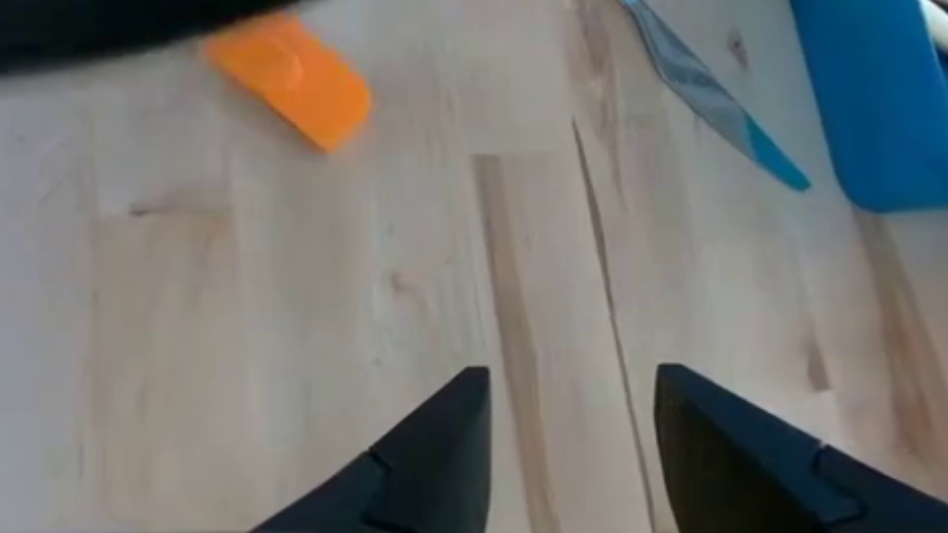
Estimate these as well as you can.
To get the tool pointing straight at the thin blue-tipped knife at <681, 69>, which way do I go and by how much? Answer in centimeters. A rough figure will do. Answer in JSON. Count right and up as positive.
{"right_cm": 6, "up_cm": 4}
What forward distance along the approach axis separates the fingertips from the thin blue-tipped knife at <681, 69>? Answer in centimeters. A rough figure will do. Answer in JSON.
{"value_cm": 20}
